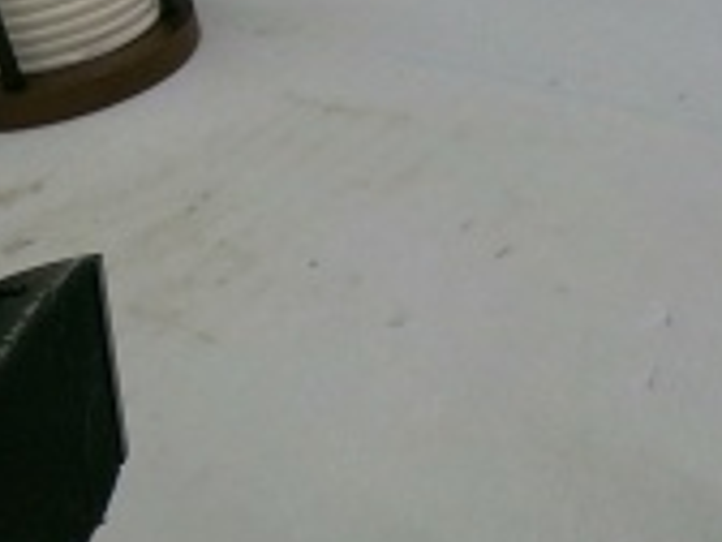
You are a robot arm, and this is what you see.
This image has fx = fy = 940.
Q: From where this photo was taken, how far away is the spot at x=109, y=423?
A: 10.6 cm
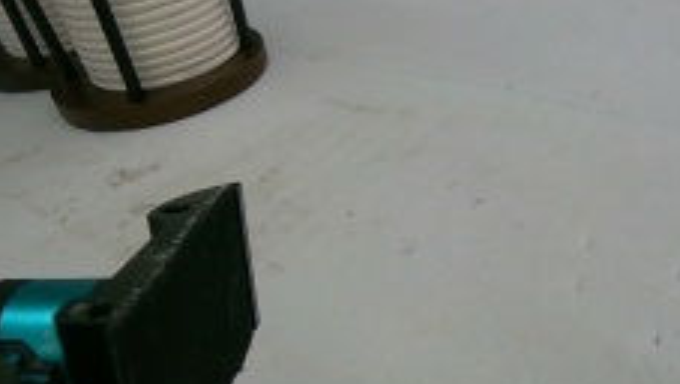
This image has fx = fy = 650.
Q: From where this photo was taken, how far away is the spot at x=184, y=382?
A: 8.6 cm
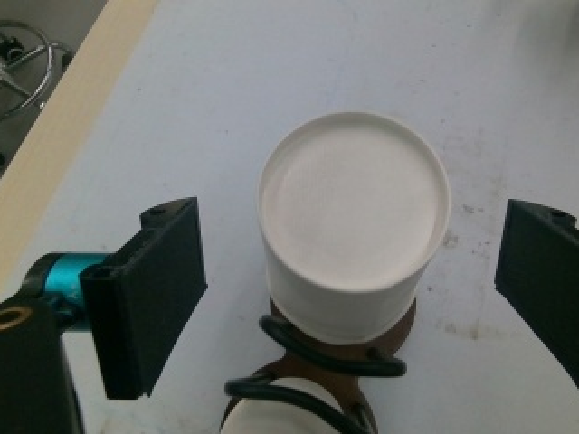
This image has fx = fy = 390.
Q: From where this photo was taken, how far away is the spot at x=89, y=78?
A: 40.9 cm
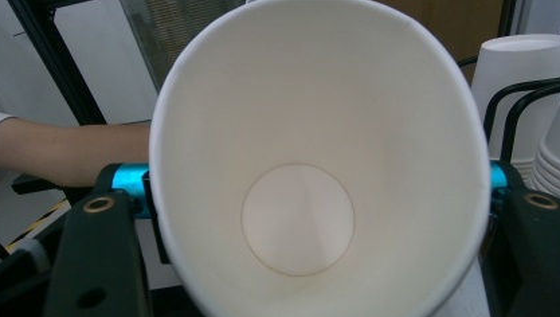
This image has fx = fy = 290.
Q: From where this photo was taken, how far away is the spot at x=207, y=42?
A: 8.0 cm
